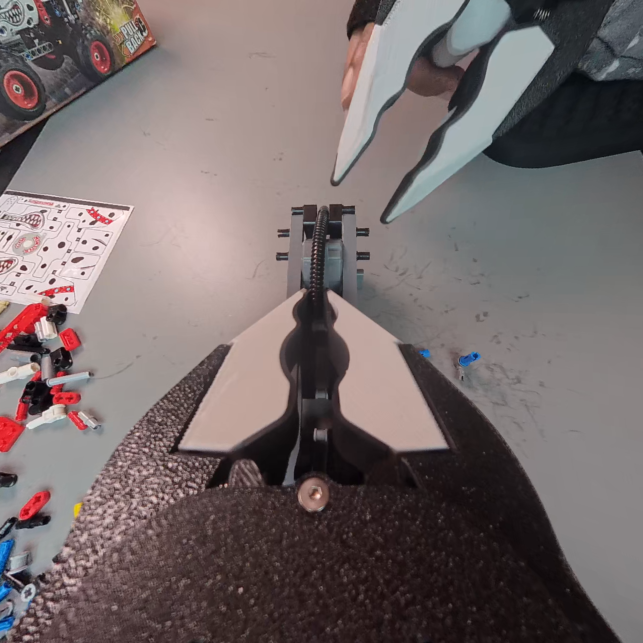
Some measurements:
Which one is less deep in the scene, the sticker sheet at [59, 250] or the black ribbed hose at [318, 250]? the black ribbed hose
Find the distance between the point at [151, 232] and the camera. roughly 23.3 cm
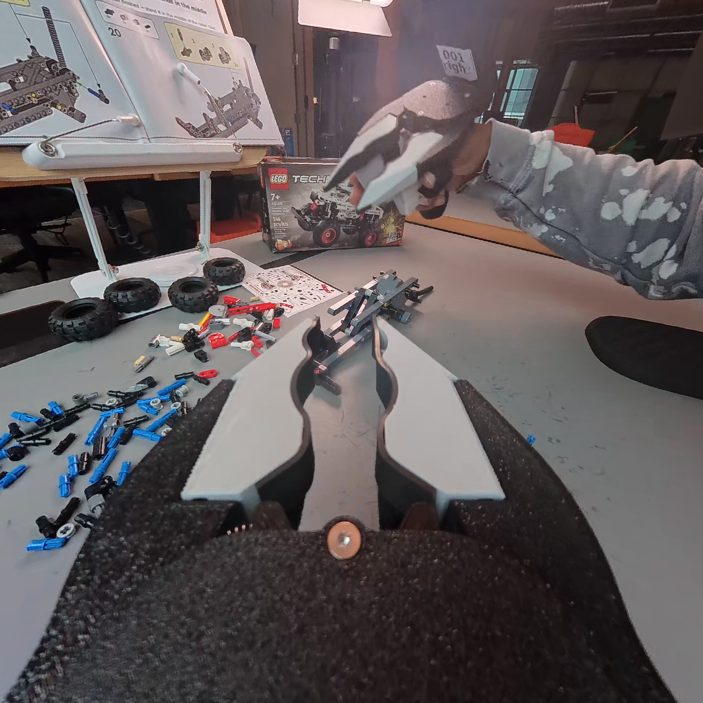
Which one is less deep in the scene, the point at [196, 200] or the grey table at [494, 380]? the grey table at [494, 380]
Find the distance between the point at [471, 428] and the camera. roughly 7.9 cm
